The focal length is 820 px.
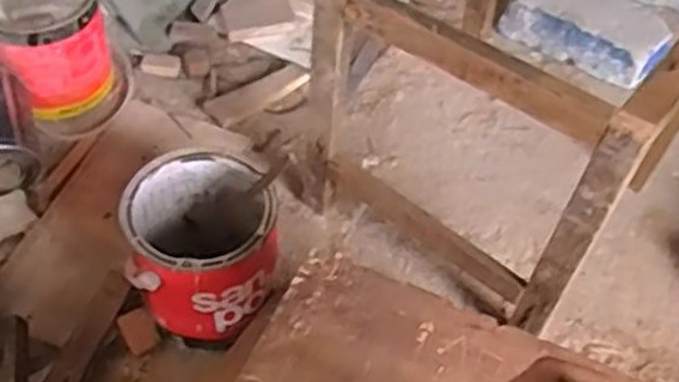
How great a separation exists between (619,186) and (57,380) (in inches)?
21.99

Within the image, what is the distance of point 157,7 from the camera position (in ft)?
3.723

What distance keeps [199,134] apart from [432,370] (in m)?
0.534

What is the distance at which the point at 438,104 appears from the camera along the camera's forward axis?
111.0 cm

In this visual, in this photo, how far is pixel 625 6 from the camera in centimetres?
116.8

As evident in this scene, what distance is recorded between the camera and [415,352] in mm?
640

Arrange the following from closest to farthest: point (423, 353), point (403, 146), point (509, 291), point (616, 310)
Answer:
point (423, 353)
point (509, 291)
point (616, 310)
point (403, 146)

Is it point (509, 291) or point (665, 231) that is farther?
point (665, 231)

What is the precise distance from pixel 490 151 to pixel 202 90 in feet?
1.273

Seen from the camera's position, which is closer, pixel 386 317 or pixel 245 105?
pixel 386 317

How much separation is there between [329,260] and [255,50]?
551 millimetres

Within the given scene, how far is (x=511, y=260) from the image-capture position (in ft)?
3.159

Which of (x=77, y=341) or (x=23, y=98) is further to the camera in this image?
(x=23, y=98)

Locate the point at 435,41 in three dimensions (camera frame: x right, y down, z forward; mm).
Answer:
(79, -123, 688)

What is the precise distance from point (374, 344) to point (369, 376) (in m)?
0.028

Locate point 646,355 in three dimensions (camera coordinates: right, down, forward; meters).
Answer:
(0.329, 0.176, 0.894)

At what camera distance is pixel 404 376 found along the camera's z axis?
629mm

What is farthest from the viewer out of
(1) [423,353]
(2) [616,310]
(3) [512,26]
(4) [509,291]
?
(3) [512,26]

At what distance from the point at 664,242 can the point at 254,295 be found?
0.499 metres

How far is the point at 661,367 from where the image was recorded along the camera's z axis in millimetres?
887

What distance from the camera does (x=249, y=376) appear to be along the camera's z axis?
0.615 m

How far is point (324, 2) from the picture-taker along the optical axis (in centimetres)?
73.5

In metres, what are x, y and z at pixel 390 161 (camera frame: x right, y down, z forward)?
(0.063, -0.037, 1.038)
